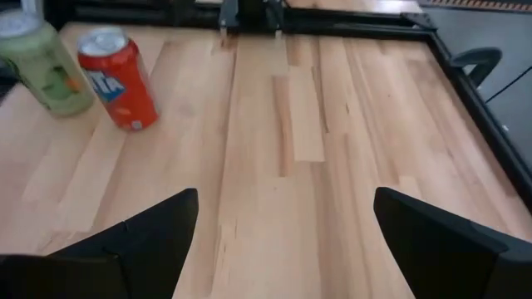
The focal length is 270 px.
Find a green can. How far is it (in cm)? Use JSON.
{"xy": [34, 53], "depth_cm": 30.7}
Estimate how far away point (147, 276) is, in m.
0.070
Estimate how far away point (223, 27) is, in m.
0.513
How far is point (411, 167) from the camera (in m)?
0.369
